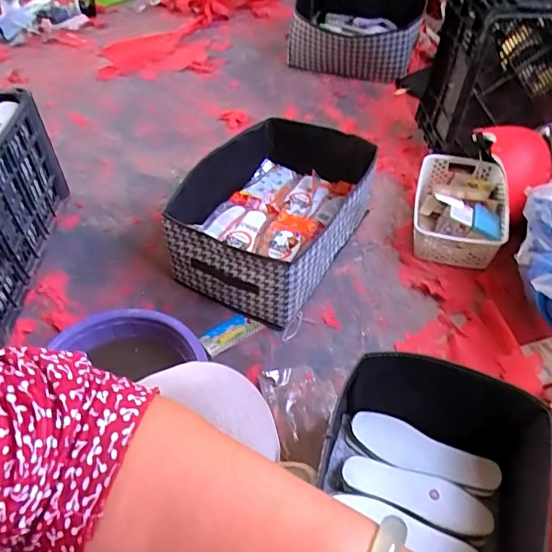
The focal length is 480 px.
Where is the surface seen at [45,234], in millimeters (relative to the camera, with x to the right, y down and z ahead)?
(-558, -101, 1161)

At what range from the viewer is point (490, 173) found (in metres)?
1.175

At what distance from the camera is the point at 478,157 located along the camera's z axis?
119.4 cm

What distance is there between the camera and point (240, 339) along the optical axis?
0.945 meters

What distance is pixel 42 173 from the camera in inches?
46.70

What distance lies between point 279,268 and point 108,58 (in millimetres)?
1429

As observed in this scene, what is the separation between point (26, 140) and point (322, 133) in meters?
0.682

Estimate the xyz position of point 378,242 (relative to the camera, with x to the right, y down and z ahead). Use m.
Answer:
(0.241, -0.079, 1.124)

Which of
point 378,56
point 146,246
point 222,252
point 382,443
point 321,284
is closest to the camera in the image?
point 382,443

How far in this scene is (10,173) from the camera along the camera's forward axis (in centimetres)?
102.5

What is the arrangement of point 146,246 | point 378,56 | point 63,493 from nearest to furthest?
point 63,493, point 146,246, point 378,56

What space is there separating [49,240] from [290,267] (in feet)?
2.165

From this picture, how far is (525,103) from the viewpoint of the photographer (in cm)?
115.8

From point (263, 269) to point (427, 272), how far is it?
40.8 centimetres

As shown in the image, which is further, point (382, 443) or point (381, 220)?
point (381, 220)

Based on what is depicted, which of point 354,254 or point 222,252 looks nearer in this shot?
point 222,252

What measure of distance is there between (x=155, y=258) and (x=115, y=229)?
0.166 m

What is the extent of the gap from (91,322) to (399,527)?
2.431 ft

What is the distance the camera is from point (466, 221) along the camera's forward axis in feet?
3.411

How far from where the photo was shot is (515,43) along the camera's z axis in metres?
1.038

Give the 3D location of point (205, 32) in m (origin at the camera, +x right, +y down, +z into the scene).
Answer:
(-0.269, -0.929, 1.832)

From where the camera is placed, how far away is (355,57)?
151.9cm
